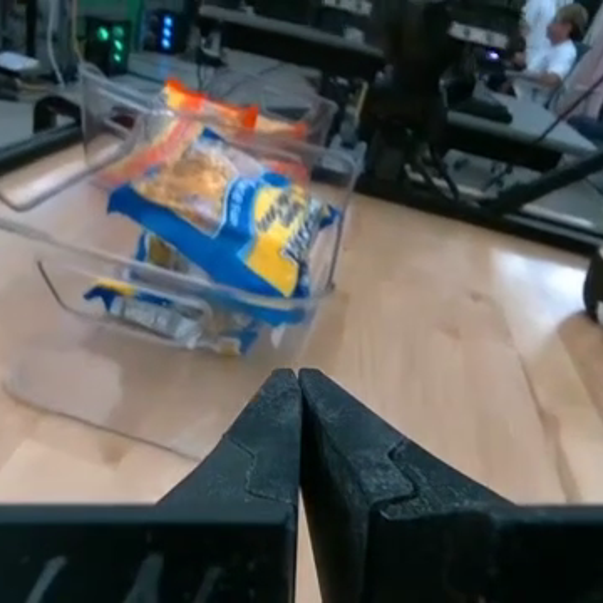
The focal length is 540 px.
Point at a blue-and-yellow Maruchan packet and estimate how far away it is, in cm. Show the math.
Position in the image: (238, 218)
Edge pixels: (153, 167), (306, 264)
Apparent span = sqrt((306 - 153)^2 + (264 - 167)^2) = 181 px
True span: about 10.7 cm
Depth = focal length * true span / apparent span = 540 * 10.7 / 181 = 31.9 cm
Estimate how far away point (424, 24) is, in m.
0.470
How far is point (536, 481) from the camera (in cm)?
30.5
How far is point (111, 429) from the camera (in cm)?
27.7
